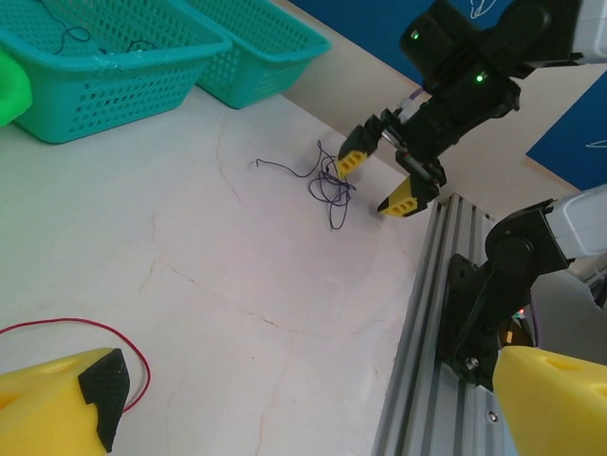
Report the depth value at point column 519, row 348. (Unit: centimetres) Estimated at 8.7 centimetres.
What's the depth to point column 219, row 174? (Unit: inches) That's 17.1 inches.
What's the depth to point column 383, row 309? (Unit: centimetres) I'd estimate 39.5 centimetres.
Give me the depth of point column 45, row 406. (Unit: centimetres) Its depth is about 6.8 centimetres.
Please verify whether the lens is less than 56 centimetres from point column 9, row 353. Yes.
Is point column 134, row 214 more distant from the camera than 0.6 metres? No.
